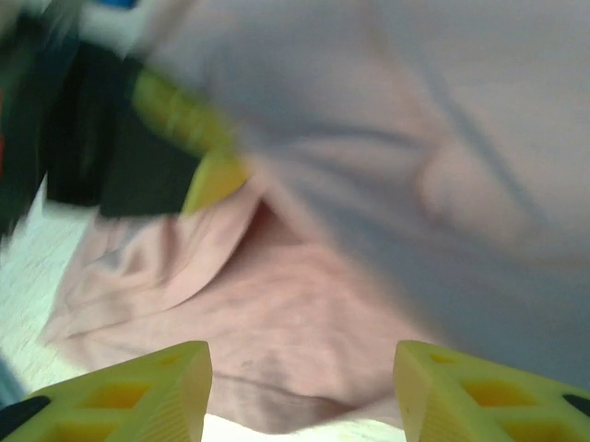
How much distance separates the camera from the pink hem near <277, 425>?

Relative to the camera, the pink hem near <277, 425> sits at a depth of 21.6 centimeters.

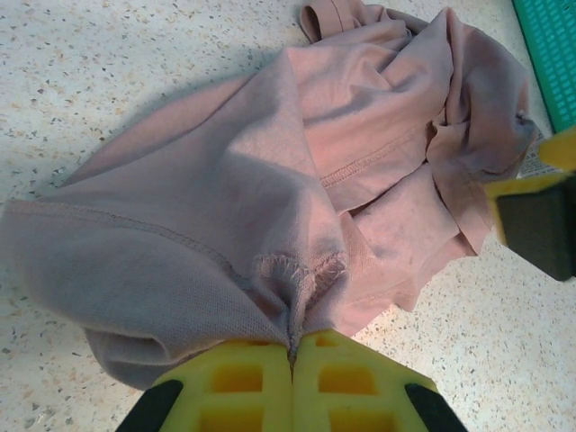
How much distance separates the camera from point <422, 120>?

Relative to the camera, point <422, 120> sits at a depth of 25.7 centimeters.

